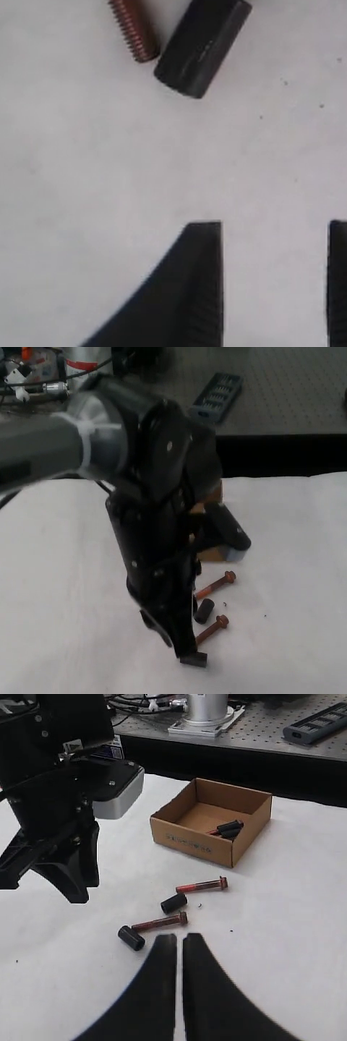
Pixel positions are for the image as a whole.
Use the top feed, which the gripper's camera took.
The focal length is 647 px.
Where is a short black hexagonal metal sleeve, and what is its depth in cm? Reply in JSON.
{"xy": [204, 41], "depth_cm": 19.7}
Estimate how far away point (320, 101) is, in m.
0.220
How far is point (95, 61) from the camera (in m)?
0.208
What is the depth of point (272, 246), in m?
0.230
